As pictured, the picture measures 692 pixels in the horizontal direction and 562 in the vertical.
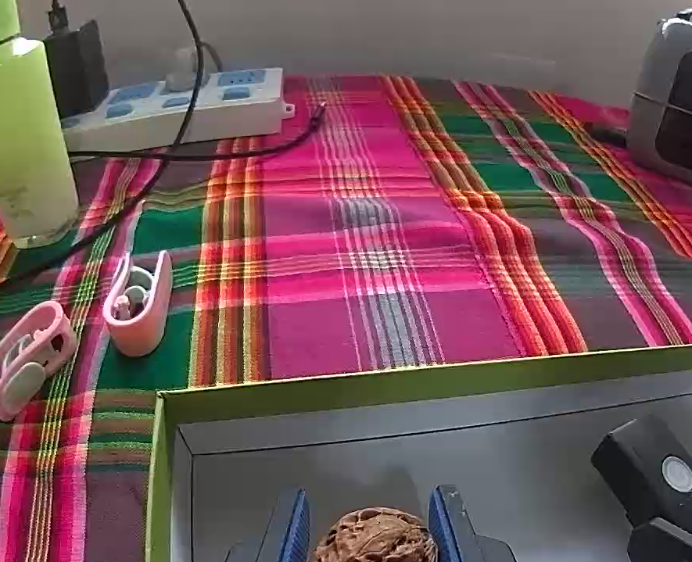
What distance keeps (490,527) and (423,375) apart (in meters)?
0.052

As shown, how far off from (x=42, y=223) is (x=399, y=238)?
0.611 feet

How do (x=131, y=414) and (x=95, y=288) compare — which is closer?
(x=131, y=414)

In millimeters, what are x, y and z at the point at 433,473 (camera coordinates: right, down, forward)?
(27, 59, 139)

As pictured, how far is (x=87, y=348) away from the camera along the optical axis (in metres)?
0.174

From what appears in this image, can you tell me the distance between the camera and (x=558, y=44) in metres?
0.470

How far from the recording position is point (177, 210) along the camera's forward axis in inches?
9.43

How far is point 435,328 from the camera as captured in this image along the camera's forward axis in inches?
7.33

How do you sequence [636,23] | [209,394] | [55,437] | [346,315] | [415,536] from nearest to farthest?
[415,536]
[209,394]
[55,437]
[346,315]
[636,23]

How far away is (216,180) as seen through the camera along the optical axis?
262 mm

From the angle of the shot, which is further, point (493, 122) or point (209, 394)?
point (493, 122)

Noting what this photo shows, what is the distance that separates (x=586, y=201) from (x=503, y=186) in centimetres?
5.4

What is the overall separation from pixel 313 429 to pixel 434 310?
77 mm

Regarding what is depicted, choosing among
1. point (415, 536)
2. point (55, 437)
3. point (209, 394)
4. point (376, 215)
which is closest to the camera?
point (415, 536)

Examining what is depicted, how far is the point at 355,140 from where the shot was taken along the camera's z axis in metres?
0.306

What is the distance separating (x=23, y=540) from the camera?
11.5 cm

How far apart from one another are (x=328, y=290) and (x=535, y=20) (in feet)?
1.465

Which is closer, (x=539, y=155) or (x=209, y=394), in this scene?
(x=209, y=394)

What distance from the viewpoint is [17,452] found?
5.47 inches

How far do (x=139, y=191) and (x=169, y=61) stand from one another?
0.843ft

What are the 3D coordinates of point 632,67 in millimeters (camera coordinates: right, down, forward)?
(344, -287, 485)

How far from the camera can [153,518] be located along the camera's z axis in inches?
3.74

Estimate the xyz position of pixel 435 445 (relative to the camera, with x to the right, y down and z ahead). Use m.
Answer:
(0.029, 0.052, 0.146)
